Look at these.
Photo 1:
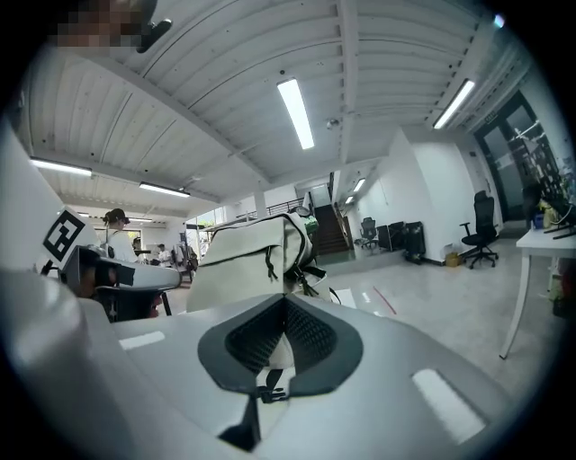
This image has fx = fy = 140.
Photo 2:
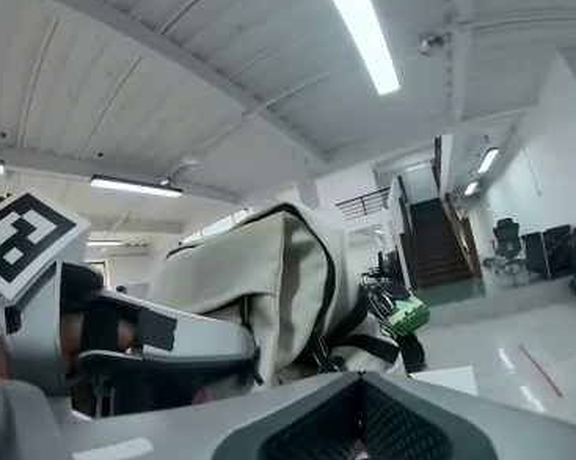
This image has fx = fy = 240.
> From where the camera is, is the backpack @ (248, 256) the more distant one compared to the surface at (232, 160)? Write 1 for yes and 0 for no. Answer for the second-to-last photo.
0
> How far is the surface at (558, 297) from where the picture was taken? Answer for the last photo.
~1.57 m
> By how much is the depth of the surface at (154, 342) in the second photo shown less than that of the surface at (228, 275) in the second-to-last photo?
0.15 m
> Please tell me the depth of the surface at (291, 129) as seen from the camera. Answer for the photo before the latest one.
~1.99 m
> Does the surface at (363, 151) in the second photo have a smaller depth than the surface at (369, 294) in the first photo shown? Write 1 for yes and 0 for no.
0
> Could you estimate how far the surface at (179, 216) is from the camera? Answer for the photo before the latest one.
~3.97 m
